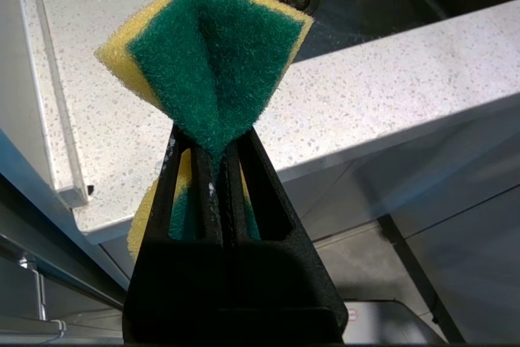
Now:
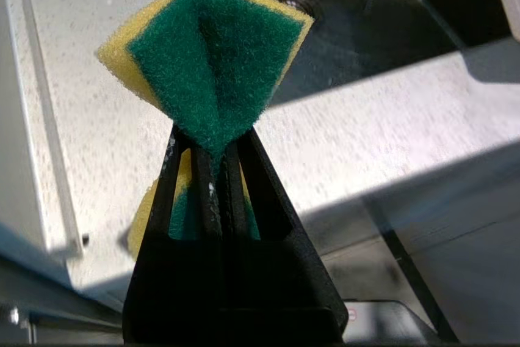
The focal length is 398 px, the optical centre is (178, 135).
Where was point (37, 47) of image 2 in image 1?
[44, 16]
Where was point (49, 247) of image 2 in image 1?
[57, 189]
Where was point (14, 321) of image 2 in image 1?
[24, 266]
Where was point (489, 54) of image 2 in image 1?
[473, 23]
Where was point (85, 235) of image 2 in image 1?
[90, 184]
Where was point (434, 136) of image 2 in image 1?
[420, 96]
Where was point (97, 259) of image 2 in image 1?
[101, 207]
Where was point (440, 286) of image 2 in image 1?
[434, 268]
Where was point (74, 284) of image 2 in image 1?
[80, 229]
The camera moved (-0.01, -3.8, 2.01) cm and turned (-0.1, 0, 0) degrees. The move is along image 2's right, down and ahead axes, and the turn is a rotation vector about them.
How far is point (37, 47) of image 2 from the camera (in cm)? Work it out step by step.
Same point in image 1: (44, 16)
Lens distortion: small
Without the rotation = (44, 16) rotated by (0.1, 0, 0) degrees = (44, 15)
Disparity in y = 15 - 47 = -32 px
Pixels from centre = 15 - 135 = -120 px
Depth = (focal length * move down - pixels from centre * move ahead) / disparity = (398 * (-3.8) - (-120) * 2.01) / (-32) = (-1512.4 - (-241.2)) / (-32) = -1271.2 / (-32) = 39.7 cm
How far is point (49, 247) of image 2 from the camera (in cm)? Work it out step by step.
Same point in image 1: (57, 189)
Lens distortion: small
Without the rotation = (57, 189) rotated by (0.1, 0, 0) degrees = (57, 188)
Disparity in y = 188 - 247 = -59 px
Pixels from centre = 188 - 135 = 53 px
Depth = (focal length * move down - pixels from centre * move ahead) / disparity = (398 * (-3.8) - 53 * 2.01) / (-59) = (-1512.4 - 106.53) / (-59) = -1618.93 / (-59) = 27.4 cm
